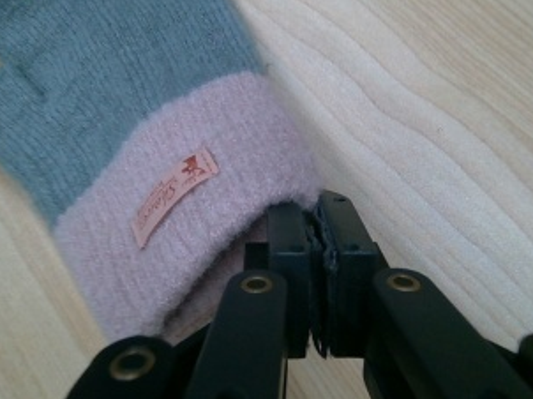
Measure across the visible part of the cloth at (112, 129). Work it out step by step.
Physical size: about 10.5 cm
Opposite edges: (27, 188), (247, 38)
Size in the image = sqrt((247 - 27)^2 + (188 - 38)^2) = 266 px
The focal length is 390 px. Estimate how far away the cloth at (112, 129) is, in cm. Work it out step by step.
Depth = focal length * physical size / size in the image = 390 * 10.5 / 266 = 15.4 cm
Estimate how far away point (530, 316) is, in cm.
13.3
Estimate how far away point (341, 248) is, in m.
0.077
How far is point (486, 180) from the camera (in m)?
0.145
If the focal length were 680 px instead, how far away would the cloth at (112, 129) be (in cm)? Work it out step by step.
Depth = focal length * physical size / size in the image = 680 * 10.5 / 266 = 26.8 cm
